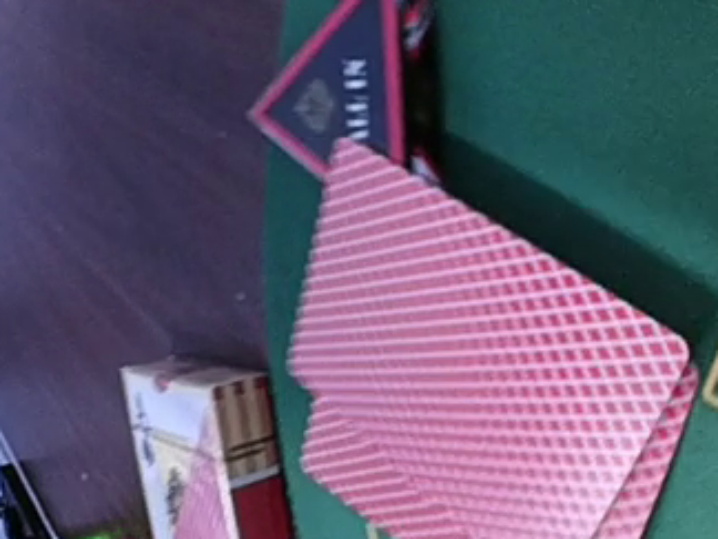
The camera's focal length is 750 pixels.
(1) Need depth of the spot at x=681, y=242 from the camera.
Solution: The camera is 11.8 cm from the spot at x=681, y=242.
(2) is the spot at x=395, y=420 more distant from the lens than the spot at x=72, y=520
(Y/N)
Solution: N
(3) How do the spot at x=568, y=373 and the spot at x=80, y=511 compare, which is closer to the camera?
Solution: The closer one is the spot at x=568, y=373.
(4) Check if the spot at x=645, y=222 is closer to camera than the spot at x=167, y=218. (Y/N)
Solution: Y
